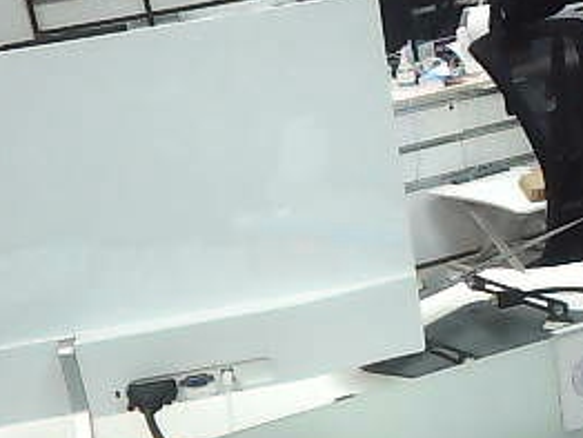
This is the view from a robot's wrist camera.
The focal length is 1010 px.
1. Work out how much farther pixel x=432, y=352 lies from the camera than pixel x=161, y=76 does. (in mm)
251 millimeters
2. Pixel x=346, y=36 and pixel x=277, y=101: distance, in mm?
78 millimeters
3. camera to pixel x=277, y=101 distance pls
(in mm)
852 millimeters
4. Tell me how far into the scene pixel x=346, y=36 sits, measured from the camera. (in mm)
848 millimeters
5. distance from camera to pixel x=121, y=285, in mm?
869 millimeters
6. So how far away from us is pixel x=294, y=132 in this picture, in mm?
859 millimeters
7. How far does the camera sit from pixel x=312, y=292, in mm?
882 millimeters
